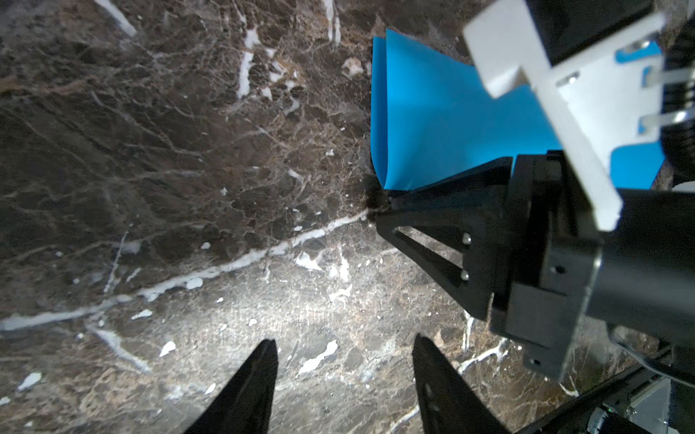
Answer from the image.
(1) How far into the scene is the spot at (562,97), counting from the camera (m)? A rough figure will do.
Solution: 0.08m
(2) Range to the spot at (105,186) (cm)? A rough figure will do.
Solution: 12cm
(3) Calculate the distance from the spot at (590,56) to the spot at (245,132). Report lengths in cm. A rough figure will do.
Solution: 15cm
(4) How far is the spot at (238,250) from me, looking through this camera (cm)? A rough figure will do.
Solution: 15cm
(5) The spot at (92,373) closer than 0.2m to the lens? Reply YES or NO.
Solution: YES
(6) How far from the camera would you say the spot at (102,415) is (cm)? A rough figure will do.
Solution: 13cm
